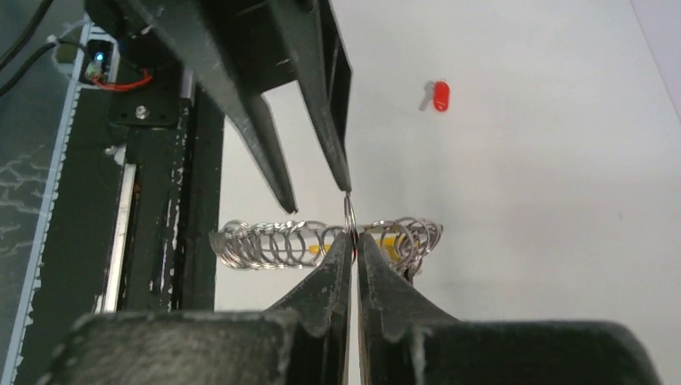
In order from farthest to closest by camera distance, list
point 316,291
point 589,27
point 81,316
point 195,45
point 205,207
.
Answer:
point 589,27, point 205,207, point 81,316, point 195,45, point 316,291

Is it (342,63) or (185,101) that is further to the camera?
(185,101)

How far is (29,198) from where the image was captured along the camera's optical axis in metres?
0.393

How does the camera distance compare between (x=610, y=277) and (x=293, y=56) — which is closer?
(x=293, y=56)

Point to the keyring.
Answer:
(349,217)

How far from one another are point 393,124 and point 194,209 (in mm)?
263

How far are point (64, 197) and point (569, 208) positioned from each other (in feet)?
1.945

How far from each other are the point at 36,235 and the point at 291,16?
372mm

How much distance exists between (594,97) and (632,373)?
684mm

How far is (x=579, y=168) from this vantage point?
522mm

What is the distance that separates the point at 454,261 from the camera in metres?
0.443

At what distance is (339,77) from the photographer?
20.4 centimetres

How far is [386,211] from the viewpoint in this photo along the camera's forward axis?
452mm

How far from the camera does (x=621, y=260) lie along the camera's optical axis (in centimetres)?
47.8

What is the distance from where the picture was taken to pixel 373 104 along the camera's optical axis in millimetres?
506

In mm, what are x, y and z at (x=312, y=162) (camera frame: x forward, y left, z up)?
(461, 33, 36)

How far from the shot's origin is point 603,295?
17.95 inches

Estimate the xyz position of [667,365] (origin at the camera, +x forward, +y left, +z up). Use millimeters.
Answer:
(434, -392, -208)
